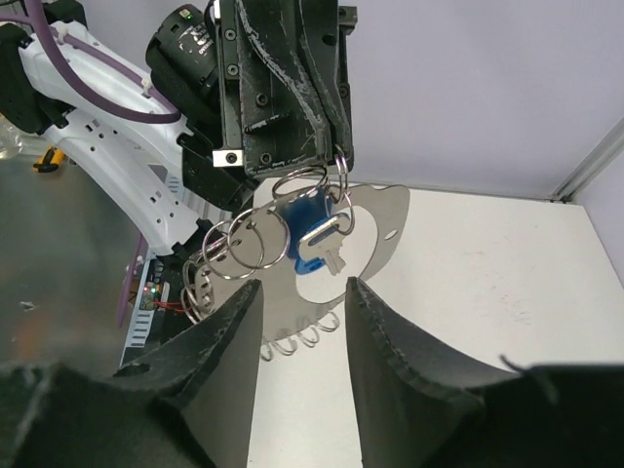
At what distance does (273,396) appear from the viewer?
58.8 centimetres

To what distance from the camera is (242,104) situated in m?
0.221

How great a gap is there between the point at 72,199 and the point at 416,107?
627 millimetres

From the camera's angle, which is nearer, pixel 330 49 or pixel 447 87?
pixel 330 49

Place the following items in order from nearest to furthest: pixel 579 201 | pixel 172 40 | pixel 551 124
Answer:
pixel 172 40 < pixel 551 124 < pixel 579 201

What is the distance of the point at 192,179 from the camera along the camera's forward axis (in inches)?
14.27

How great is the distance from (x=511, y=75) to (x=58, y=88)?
66.6cm

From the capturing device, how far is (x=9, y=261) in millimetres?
643

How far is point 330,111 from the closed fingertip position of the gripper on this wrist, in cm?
7.2

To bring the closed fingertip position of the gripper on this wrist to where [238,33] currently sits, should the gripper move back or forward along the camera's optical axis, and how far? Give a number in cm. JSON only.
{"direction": "forward", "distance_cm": 6.9}

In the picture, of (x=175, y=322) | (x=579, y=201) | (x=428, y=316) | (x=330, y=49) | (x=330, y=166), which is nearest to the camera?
(x=330, y=166)

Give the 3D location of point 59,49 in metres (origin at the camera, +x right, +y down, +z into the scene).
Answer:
(-0.209, -0.153, 0.344)

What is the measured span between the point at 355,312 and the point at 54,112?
0.431m

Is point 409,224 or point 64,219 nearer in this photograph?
point 64,219

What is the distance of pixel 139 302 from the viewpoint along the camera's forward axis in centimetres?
63.4

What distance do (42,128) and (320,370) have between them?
466 millimetres

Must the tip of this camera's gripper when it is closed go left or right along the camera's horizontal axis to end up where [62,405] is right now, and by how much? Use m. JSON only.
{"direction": "left", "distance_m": 0.016}

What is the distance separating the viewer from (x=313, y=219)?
0.165 metres

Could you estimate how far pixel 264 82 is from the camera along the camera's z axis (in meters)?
0.218

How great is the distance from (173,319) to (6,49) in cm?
40.2

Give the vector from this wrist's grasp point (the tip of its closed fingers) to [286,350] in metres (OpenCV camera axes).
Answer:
(-0.036, 0.156, 0.479)

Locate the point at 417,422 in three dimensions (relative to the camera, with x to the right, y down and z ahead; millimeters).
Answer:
(13, 24, 53)

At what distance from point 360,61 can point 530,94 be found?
310mm

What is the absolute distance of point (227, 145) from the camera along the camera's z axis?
0.777ft

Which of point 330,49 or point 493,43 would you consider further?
point 493,43

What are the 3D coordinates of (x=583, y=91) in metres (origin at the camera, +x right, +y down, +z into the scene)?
(0.471, -0.248, 0.731)

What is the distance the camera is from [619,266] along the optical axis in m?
0.806
